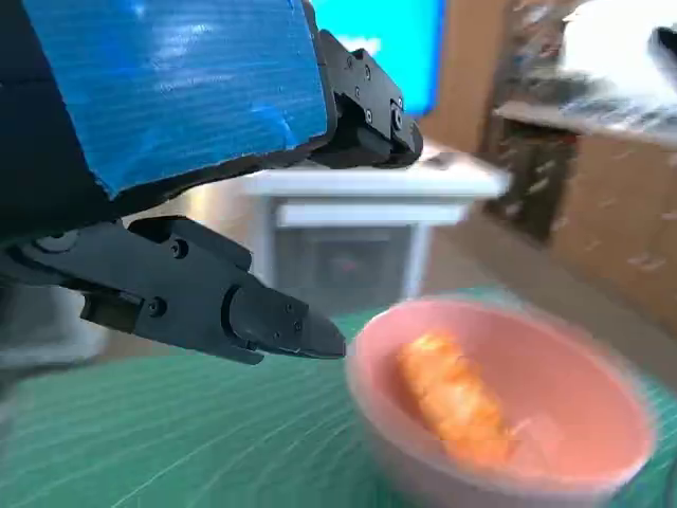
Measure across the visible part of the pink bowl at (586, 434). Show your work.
Real size ≈ 18.9 cm
Edge pixels: (357, 403), (642, 403)
Size in the image = 642 - 357 = 285 px
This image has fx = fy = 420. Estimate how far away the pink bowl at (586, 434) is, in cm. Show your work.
Distance from the camera = focal length · real size / size in the image = 420 · 18.9 / 285 = 27.9 cm
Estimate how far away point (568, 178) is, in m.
2.41
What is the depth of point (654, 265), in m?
1.89
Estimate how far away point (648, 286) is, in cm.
191.5
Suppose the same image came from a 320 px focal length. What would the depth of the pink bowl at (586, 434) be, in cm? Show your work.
Distance from the camera = focal length · real size / size in the image = 320 · 18.9 / 285 = 21.2 cm
